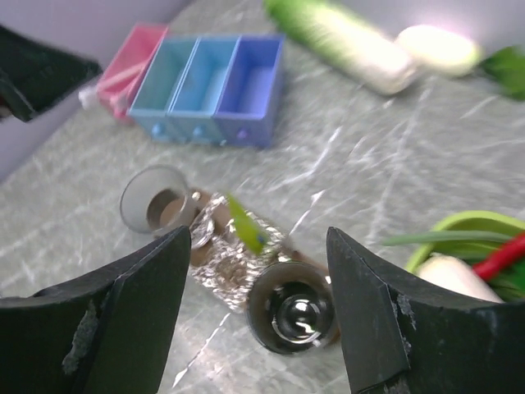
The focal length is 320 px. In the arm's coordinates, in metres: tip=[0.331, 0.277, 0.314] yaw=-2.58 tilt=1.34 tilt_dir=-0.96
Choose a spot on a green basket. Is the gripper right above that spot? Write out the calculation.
Green basket: at (481, 221)
Spot straight below the gripper: (305, 302)
Gap right in the image ≈ 0.192 m
Gap up in the image ≈ 0.079 m
Image right, in the arm's axes = (cos(yaw), sin(yaw)) = (cos(-2.58), sin(-2.58)) = (-0.846, -0.533)
Image up, in the arm's axes = (-sin(yaw), cos(yaw)) = (0.533, -0.846)
Move = gap right × image right + gap up × image up = 0.192 × (-0.846, -0.533) + 0.079 × (0.533, -0.846) = (-0.120, -0.169) m
Target = tip + move = (0.331, 0.277) + (-0.120, -0.169) = (0.211, 0.108) m
Distance to move = √((-0.120)² + (-0.169)²) = 0.207 m
Lined up (within 0.02 m)? 0.207 ≥ 0.02, so no
